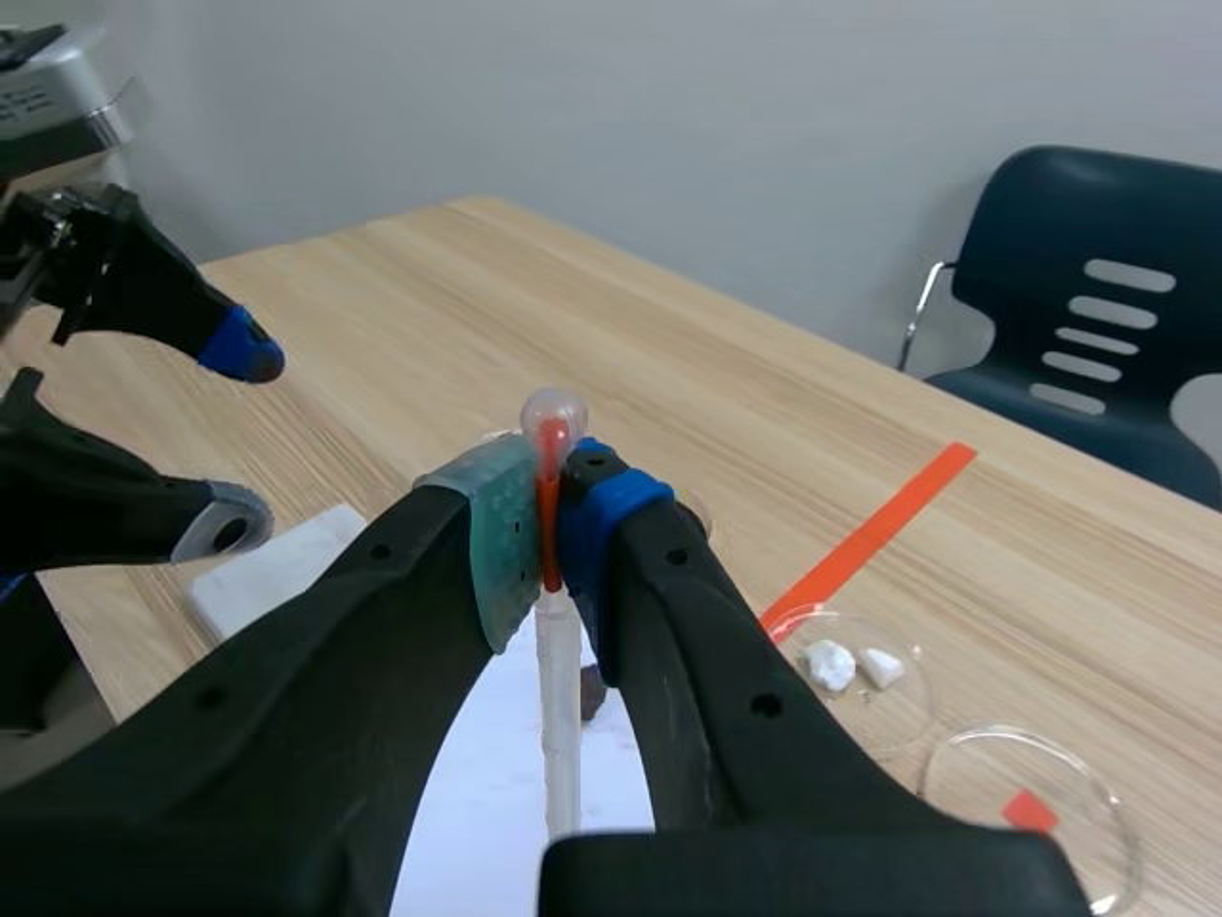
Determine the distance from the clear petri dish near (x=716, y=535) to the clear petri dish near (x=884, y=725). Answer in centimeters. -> 15.3 centimeters
